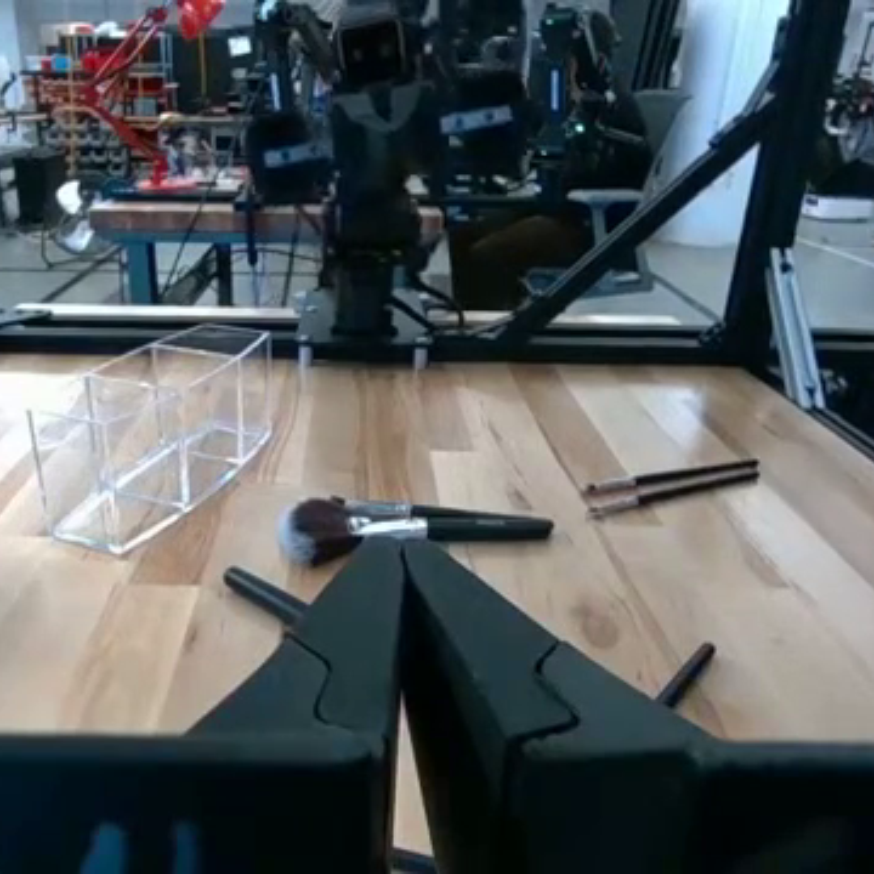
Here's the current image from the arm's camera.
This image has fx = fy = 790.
How far sideways must you move the gripper to be aligned with the dark-handled brush located at (324, 530) (meters)? -> left by 0.019
Measured only along the gripper's pointing direction, how far away from the fingertips is the dark-handled brush located at (324, 530) (meters)? Leave out the unit. -> 0.292
